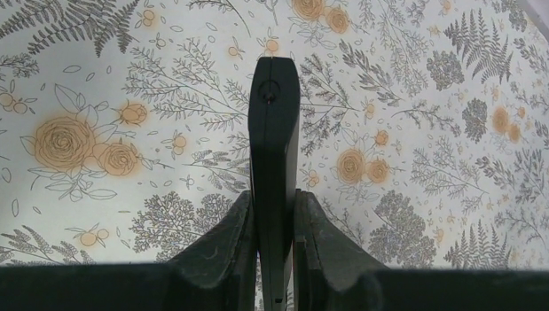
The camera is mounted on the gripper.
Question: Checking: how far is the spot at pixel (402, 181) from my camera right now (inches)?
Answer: 18

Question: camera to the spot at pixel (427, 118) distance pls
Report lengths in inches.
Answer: 19

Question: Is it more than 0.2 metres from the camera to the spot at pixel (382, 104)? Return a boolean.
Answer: true

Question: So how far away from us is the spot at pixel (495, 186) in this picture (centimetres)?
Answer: 55

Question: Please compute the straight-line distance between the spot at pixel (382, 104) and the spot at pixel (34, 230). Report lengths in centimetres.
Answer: 36

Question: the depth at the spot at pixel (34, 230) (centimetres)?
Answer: 29

